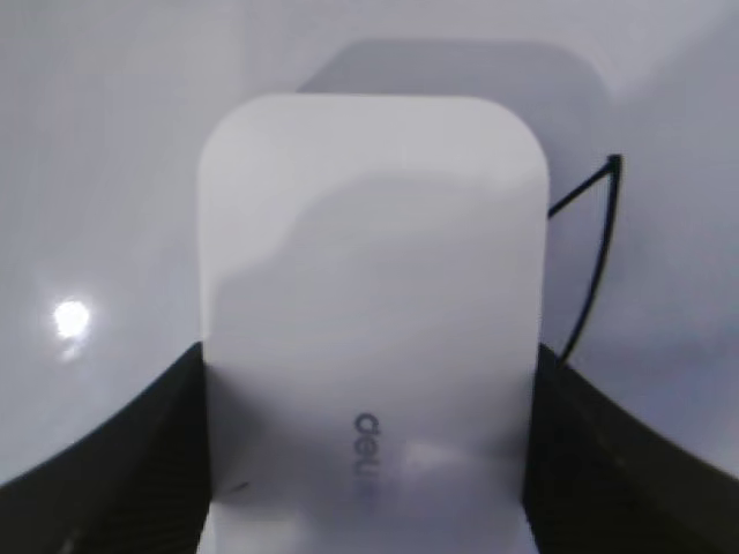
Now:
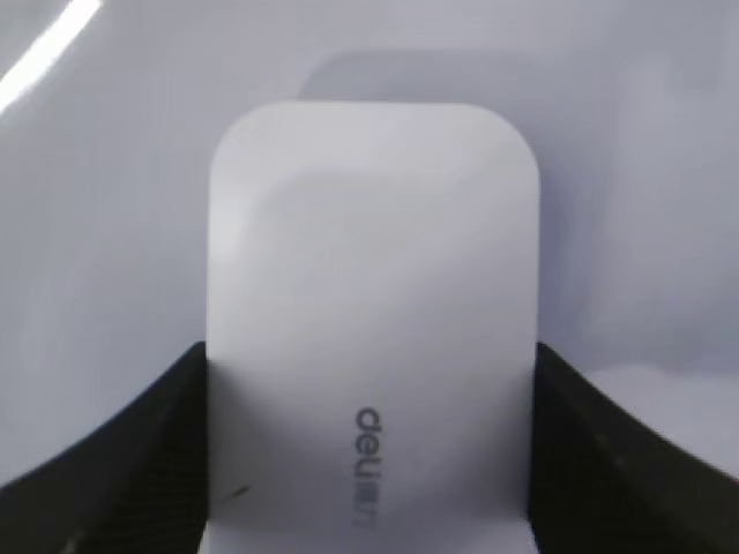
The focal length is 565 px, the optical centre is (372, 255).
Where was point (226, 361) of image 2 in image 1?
moved
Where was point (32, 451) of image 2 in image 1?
hidden
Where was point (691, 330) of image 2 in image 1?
out of view
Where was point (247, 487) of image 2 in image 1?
moved
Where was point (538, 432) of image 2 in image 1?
on the gripper
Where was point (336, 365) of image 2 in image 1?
[453, 491]
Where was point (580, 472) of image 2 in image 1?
on the gripper
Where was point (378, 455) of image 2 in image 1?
moved
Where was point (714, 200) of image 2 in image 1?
out of view
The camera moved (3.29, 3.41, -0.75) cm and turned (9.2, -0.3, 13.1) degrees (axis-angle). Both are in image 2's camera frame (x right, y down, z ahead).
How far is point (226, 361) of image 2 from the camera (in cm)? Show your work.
Same point in image 1: it moved, so can't triangulate
Estimated depth: about 10.4 cm
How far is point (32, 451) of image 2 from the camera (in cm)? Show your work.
Same point in image 1: hidden, so can't triangulate
Estimated depth: about 13.8 cm
